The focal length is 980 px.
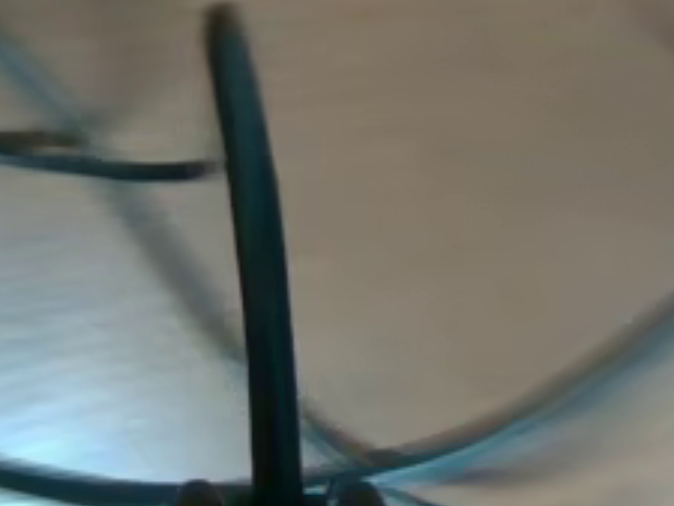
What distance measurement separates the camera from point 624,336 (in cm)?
31.0

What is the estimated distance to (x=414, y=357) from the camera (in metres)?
0.28

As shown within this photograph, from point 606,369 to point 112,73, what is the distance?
178mm

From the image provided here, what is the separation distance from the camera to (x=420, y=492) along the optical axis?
0.28m

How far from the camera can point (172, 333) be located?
0.788ft

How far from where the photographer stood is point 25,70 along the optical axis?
215 millimetres

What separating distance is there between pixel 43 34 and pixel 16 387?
8.2 centimetres

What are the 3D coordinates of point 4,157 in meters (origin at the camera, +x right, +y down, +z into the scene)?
(-0.076, -0.022, 0.215)

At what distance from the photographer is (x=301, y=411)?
0.855 ft

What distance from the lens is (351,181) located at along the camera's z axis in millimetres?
258

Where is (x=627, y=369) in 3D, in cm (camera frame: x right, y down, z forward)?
(9.0, 3.6, 31.3)

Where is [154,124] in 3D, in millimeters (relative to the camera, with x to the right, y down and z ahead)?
(-44, -31, 231)

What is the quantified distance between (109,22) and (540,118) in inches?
5.07

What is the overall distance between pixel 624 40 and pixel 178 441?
17.5 cm

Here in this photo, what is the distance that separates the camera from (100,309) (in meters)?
0.23

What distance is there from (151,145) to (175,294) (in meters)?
0.04

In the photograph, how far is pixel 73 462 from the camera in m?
0.23
